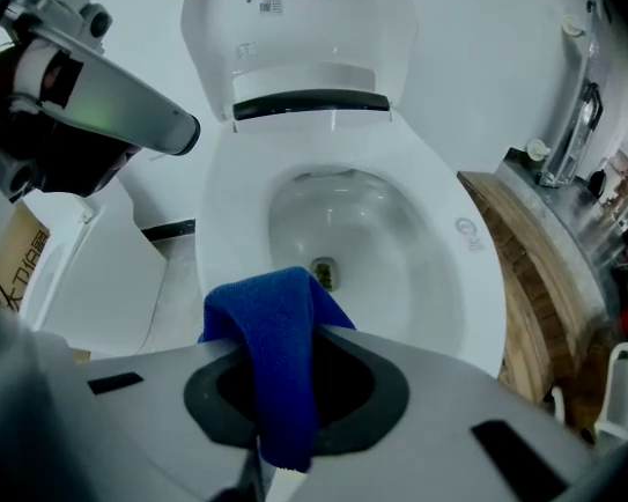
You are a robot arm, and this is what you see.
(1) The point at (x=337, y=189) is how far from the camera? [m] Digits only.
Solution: 0.389
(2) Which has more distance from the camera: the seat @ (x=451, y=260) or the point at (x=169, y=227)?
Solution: point at (x=169, y=227)
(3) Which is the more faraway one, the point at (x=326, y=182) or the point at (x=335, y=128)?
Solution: point at (x=326, y=182)
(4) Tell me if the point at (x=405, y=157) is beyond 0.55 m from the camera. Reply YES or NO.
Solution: NO
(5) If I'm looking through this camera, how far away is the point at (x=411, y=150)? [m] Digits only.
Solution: 0.258
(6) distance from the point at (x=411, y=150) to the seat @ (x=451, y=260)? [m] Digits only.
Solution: 0.202
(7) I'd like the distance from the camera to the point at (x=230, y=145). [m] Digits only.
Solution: 0.244
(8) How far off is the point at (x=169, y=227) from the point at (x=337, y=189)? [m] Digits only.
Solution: 0.831
